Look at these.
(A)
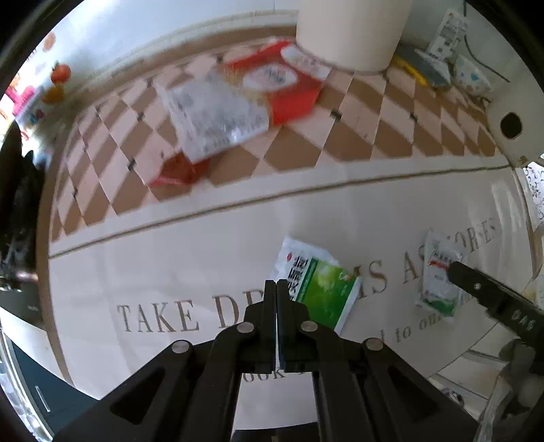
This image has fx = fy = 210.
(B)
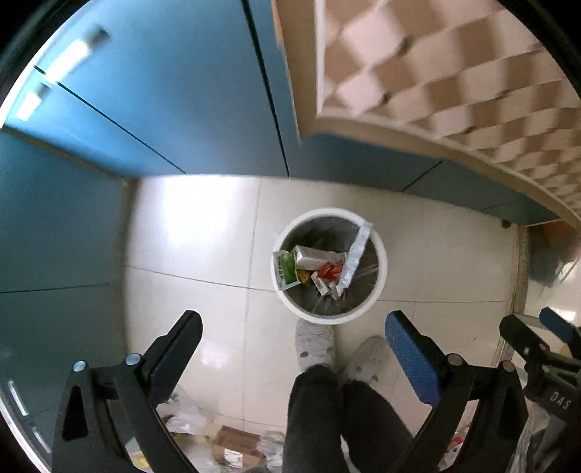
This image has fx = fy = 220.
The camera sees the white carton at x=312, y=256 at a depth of 454 millimeters.
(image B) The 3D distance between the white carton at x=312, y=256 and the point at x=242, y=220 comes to 276 millimeters.
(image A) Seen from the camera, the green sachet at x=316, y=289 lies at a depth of 183 millimeters.
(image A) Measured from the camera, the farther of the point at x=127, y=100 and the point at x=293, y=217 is the point at x=127, y=100.
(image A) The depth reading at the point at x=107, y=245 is 204 millimeters.
